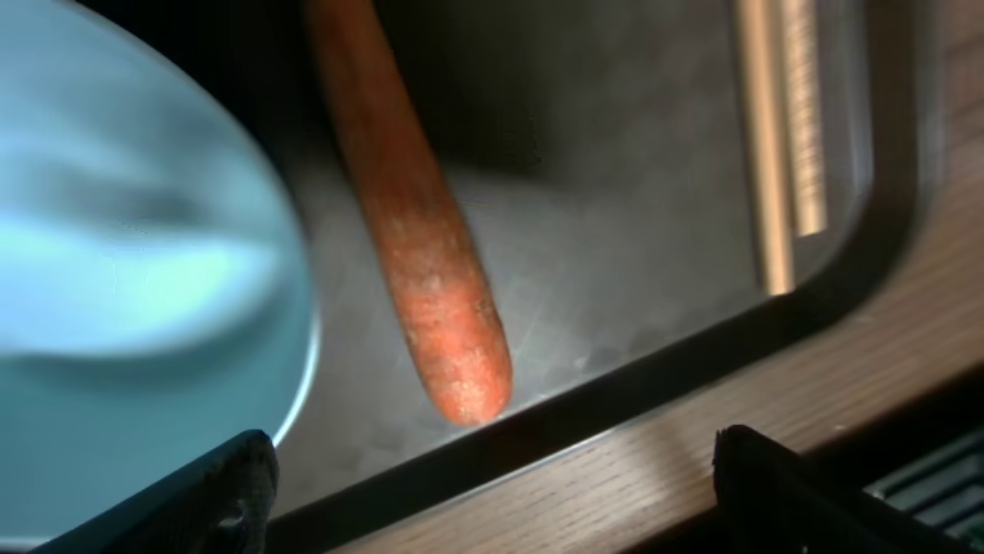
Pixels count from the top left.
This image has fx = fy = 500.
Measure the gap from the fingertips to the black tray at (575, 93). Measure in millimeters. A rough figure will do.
103 millimeters
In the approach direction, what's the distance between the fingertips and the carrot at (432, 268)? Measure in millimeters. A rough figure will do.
44 millimeters
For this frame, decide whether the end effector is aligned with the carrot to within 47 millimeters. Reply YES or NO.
YES
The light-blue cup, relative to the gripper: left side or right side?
left
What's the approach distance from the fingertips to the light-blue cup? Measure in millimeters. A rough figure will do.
40 millimeters
